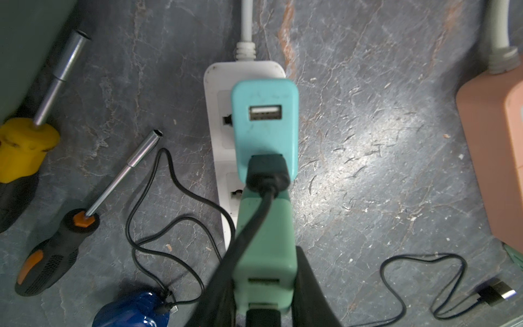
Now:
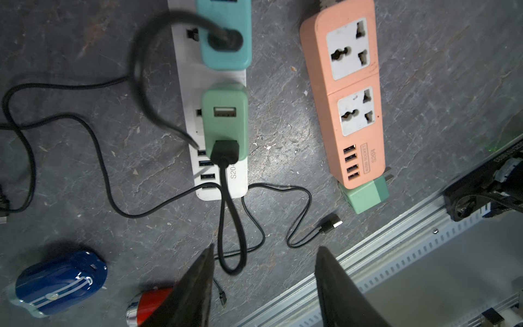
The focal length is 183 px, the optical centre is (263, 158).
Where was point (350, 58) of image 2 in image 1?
out of view
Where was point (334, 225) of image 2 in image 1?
[503, 295]
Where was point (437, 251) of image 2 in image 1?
out of view
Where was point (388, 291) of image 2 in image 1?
out of view
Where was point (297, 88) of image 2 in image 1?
[450, 154]
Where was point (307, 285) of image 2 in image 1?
out of view
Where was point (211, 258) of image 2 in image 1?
on the gripper
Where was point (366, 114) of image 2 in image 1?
out of view
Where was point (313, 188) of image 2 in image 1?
[468, 253]
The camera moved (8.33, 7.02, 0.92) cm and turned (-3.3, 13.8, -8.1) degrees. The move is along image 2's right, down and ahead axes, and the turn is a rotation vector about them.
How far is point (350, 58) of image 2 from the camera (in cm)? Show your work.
Same point in image 1: out of view, so can't triangulate
Depth ≈ 14.7 cm
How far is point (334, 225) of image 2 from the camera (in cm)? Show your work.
Same point in image 1: (503, 295)
Lens distortion: small, but non-square pixels can throw off triangulation
Depth ≈ 24.3 cm
